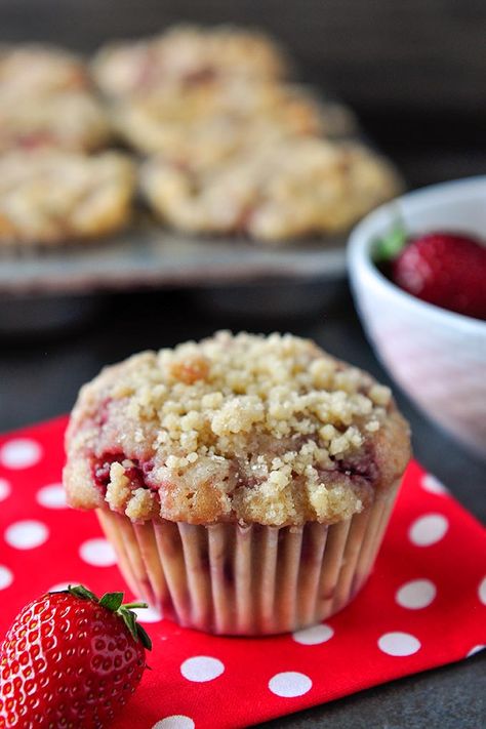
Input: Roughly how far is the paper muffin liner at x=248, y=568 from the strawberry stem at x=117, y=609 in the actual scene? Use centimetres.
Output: approx. 3.6 cm
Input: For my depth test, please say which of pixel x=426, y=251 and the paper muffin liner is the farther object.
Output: pixel x=426, y=251
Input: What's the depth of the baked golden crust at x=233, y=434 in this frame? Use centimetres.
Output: approx. 31.6 cm
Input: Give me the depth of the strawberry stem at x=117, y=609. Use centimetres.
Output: approx. 29.5 cm
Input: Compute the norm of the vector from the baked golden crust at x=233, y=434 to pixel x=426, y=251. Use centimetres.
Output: approx. 10.0 cm
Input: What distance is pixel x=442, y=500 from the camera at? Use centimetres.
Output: approx. 36.5 cm
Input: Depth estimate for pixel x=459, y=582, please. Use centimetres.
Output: approx. 33.8 cm
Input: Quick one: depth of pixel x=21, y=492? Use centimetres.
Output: approx. 37.2 cm
